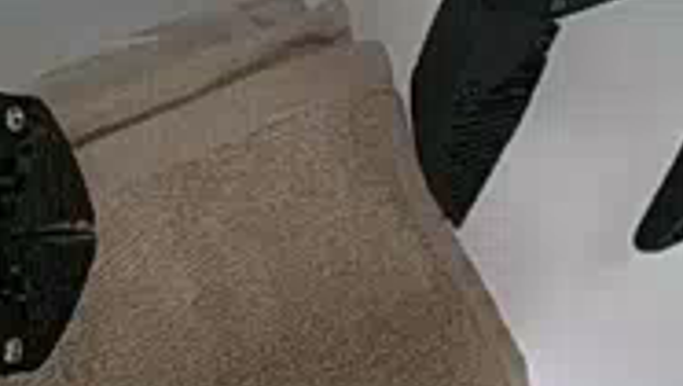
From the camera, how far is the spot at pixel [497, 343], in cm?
27.2 cm
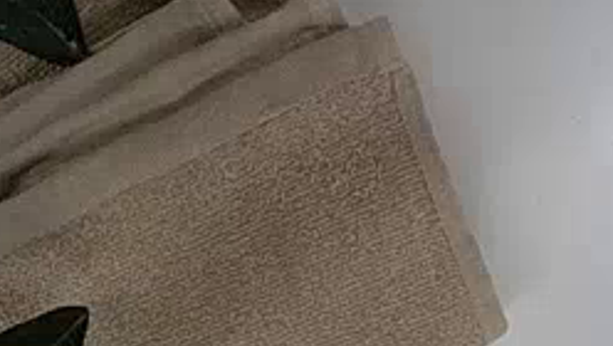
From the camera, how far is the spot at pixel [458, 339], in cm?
19.7 cm
